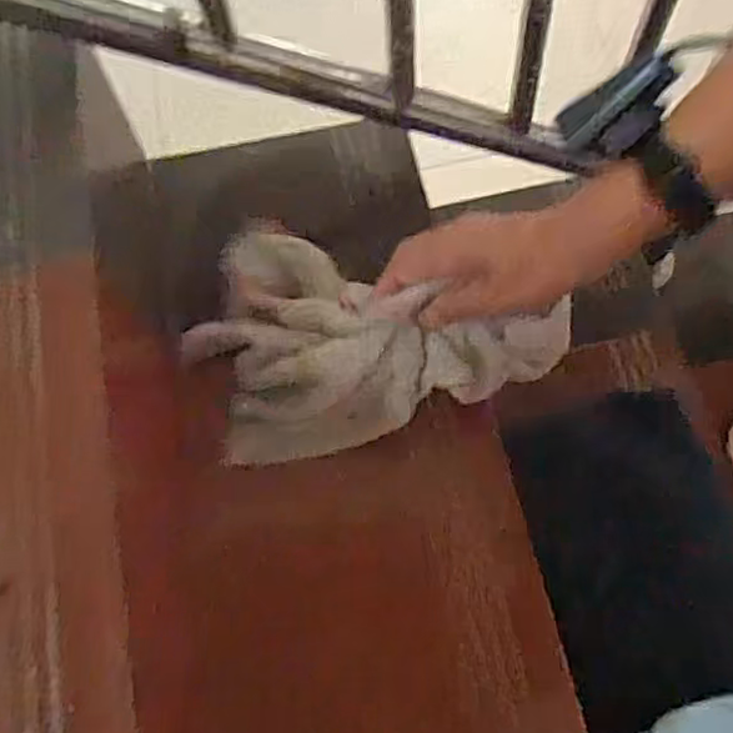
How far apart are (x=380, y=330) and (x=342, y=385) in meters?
0.045

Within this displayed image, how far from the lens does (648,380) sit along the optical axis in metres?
0.915

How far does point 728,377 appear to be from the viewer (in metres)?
0.899

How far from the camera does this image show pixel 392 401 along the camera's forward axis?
1.701 ft

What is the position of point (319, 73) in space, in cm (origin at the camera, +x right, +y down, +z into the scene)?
(-3.3, -21.4, 55.4)

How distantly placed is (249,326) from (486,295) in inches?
6.92

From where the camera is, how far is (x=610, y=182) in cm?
44.1

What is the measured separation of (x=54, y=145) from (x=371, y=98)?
25.9 centimetres

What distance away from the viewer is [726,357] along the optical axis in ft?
2.949

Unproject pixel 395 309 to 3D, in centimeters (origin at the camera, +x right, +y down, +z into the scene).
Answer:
(1.9, -3.9, 50.1)

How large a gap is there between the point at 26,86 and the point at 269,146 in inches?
7.86

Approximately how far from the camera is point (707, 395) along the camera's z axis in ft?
2.965

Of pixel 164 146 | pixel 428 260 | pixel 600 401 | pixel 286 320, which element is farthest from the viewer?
pixel 600 401

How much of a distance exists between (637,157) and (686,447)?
561mm

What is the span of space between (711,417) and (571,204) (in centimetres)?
54.1

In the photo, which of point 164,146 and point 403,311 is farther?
point 164,146

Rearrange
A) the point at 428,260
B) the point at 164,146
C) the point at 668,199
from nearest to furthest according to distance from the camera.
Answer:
the point at 668,199 → the point at 428,260 → the point at 164,146

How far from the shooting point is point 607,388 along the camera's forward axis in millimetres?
922

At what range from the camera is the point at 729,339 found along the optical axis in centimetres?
89.8

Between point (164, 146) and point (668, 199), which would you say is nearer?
point (668, 199)

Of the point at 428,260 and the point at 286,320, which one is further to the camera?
the point at 286,320

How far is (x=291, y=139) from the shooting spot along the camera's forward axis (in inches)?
26.88

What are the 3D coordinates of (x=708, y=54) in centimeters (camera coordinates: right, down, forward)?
(18.9, -17.4, 42.4)
